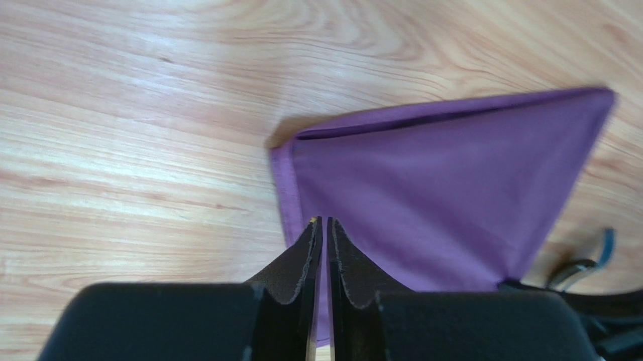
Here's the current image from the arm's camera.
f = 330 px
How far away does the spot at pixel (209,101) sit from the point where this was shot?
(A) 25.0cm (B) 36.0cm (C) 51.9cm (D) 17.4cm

(D) 17.4cm

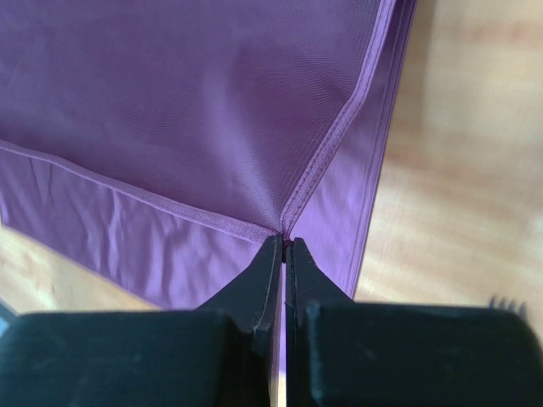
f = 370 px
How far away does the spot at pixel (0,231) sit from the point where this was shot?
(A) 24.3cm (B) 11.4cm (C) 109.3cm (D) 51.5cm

(D) 51.5cm

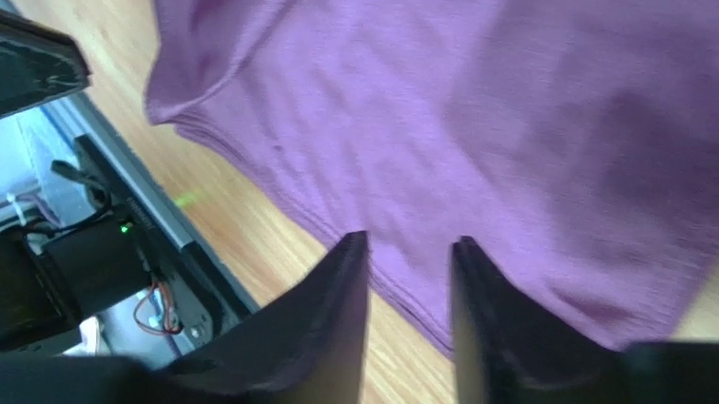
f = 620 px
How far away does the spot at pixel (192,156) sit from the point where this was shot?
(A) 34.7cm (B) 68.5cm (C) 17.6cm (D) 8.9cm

(A) 34.7cm

